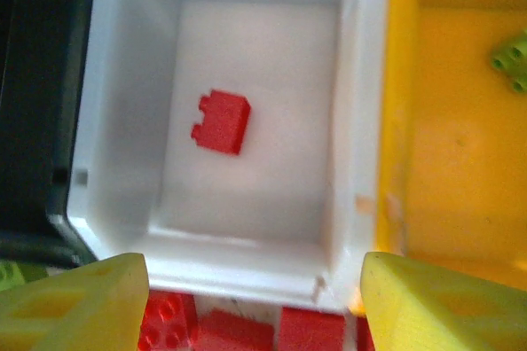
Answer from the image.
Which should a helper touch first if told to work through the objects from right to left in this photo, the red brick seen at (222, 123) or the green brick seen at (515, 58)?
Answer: the green brick
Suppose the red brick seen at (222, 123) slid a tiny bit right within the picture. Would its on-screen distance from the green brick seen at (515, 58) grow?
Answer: no
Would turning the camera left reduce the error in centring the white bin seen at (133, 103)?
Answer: yes
